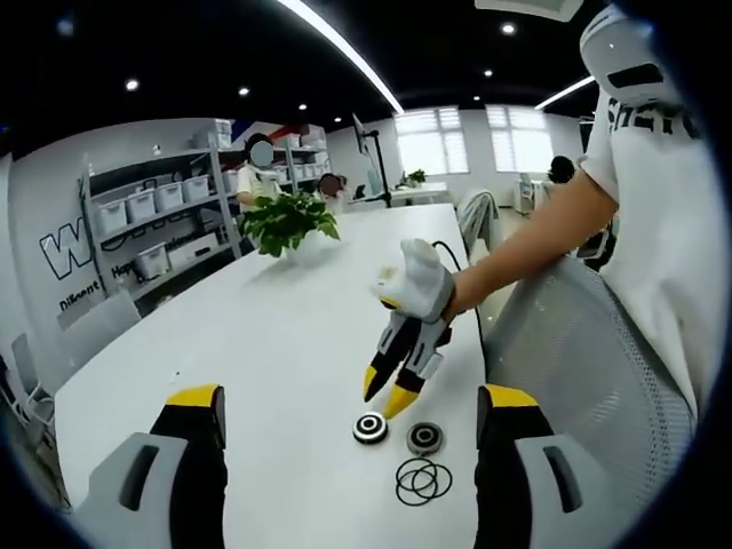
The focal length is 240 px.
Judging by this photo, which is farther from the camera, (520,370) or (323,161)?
(323,161)

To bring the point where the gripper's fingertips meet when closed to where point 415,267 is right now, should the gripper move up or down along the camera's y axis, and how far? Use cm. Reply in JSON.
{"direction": "up", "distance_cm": 7.1}

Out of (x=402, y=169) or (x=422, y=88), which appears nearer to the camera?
(x=422, y=88)

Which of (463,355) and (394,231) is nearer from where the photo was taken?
(463,355)

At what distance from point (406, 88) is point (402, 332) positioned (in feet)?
16.611

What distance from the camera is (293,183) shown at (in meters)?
3.279

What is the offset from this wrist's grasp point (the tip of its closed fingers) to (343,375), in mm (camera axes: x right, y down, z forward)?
(-30, 96, 252)

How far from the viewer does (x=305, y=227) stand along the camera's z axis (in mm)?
853

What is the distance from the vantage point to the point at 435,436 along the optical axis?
22.3cm

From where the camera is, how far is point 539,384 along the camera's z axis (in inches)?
8.32

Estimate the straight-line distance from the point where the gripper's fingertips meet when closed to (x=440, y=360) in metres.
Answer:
0.157

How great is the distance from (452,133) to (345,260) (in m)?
5.373

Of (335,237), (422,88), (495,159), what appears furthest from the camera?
(495,159)

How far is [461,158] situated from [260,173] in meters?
4.861

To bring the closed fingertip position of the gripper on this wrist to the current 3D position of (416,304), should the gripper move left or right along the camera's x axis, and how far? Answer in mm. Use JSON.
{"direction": "right", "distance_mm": 53}

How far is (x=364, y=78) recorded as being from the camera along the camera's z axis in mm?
3097

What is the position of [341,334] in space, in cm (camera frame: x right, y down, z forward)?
(-3.8, 10.9, 47.3)

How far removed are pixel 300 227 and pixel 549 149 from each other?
618.8 cm

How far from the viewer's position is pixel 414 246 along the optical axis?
0.756 feet

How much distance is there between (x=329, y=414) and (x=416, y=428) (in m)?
0.124

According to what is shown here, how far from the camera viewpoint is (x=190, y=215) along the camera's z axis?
89.63 inches

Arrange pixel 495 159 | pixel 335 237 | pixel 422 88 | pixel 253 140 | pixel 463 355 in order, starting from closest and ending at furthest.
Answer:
pixel 463 355
pixel 335 237
pixel 253 140
pixel 422 88
pixel 495 159

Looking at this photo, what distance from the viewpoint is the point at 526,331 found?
278mm

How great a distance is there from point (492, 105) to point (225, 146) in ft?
18.025

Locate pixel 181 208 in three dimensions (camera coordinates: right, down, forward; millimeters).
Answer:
(-1615, -640, 1679)

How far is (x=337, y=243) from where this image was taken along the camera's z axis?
3.753 feet

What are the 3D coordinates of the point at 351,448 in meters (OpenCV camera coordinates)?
(-0.011, 0.206, 0.243)
